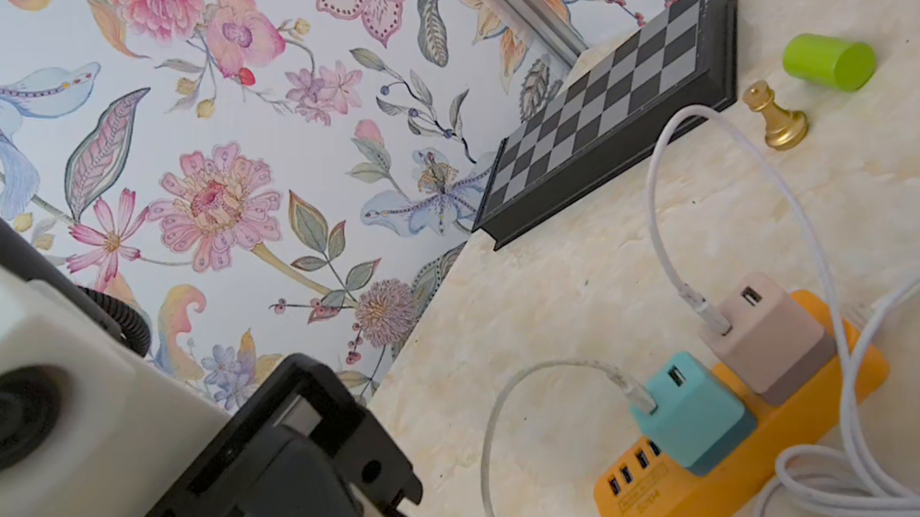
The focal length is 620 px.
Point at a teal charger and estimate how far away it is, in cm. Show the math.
Position in the image: (698, 421)
Edge pixels: (652, 377), (728, 454)
Span in the image = sqrt((728 - 652)**2 + (454 - 377)**2) = 108 px
Real span ~ 5.0 cm
Depth = focal length * real span / span in the image = 620 * 5.0 / 108 = 28.7 cm
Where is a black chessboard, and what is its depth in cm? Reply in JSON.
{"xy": [587, 137], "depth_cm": 61.4}
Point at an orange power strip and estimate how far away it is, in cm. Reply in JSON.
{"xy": [661, 510], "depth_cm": 31.6}
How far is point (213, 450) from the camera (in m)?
0.16
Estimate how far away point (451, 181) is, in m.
0.89
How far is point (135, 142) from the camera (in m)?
0.73
